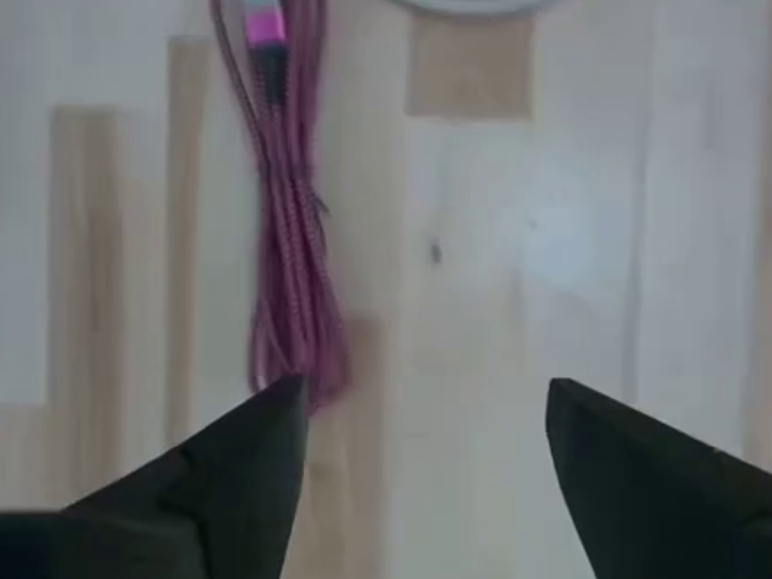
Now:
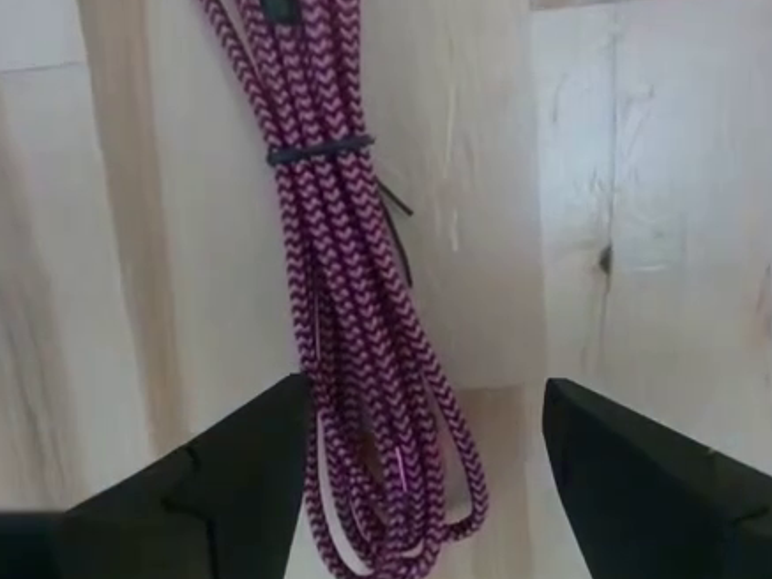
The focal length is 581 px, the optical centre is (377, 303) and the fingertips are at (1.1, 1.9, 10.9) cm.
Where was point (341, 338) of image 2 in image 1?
[283, 276]
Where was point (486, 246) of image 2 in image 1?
[371, 237]
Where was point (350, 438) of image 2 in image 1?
[280, 331]
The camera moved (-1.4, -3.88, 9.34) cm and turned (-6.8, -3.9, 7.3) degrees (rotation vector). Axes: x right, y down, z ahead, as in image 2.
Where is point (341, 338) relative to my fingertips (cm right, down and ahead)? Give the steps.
In image 1: (283, 276)
Lens distortion: small
Without the rotation = (283, 276) rotated by (6.8, 3.9, -7.3) degrees = (315, 217)
Disparity in y = 217 − 338 = -121 px
Pixels from centre = 217 − 303 = -86 px
Depth = (focal length × move down − pixels from centre × move ahead) ÷ disparity = (581 × (-3.88) − (-86) × 9.34) ÷ (-121) = (-2254.28 − (-803.24)) ÷ (-121) = -1451.04 ÷ (-121) = 12.0 cm
Right of the camera = (x − centre x) × depth ÷ focal length = (341 − 377) × 12.0 ÷ 581 = -0.7 cm
Down from the camera = (y − centre y) × depth ÷ focal length = (338 − 303) × 12.0 ÷ 581 = 0.7 cm
Offset = (right, down, depth) − fingertips = (-0.7, 0.7, 12.0) − (1.1, 1.9, 10.9) = (-1.8, -1.2, 1.1) cm
Between the fingers? maybe
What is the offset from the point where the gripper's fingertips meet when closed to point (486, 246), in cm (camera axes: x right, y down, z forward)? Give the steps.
In image 1: (371, 237)
Lens distortion: small
Without the rotation = (371, 237) rotated by (6.8, 3.9, -7.3) degrees = (398, 165)
Disparity in x = 398 − 486 = -88 px
Pixels from centre = 398 − 377 = 21 px
Depth = (focal length × move right − pixels from centre × move ahead) ÷ disparity = (581 × (-1.4) − 21 × 9.34) ÷ (-88) = (-813.4 − 196.14) ÷ (-88) = -1009.54 ÷ (-88) = 11.5 cm
Right of the camera = (x − centre x) × depth ÷ focal length = (486 − 377) × 11.5 ÷ 581 = 2.2 cm
Down from the camera = (y − centre y) × depth ÷ focal length = (246 − 303) × 11.5 ÷ 581 = -1.1 cm
Offset = (right, down, depth) − fingertips = (2.2, -1.1, 11.5) − (1.1, 1.9, 10.9) = (1.1, -3.0, 0.6) cm
Between the fingers? no
